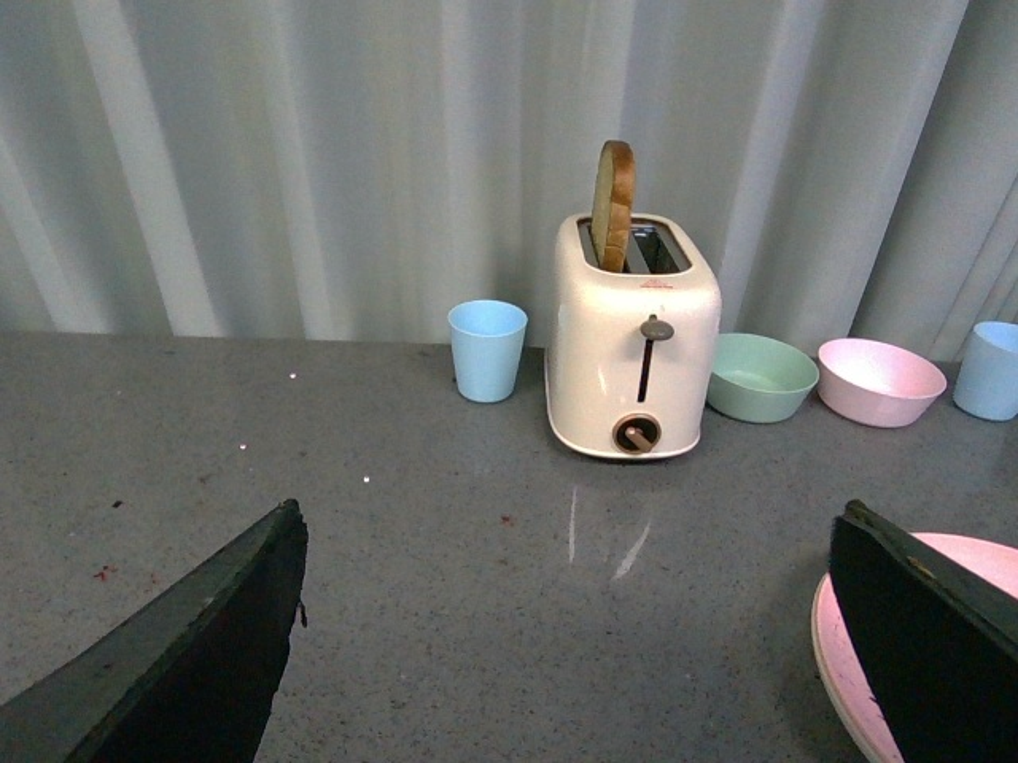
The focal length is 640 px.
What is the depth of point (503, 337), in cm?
59.2
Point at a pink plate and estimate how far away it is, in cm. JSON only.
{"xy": [991, 560], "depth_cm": 43.7}
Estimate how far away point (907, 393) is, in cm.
64.9
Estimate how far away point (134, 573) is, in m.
0.44
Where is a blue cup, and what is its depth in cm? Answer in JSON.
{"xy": [489, 326], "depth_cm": 65.1}
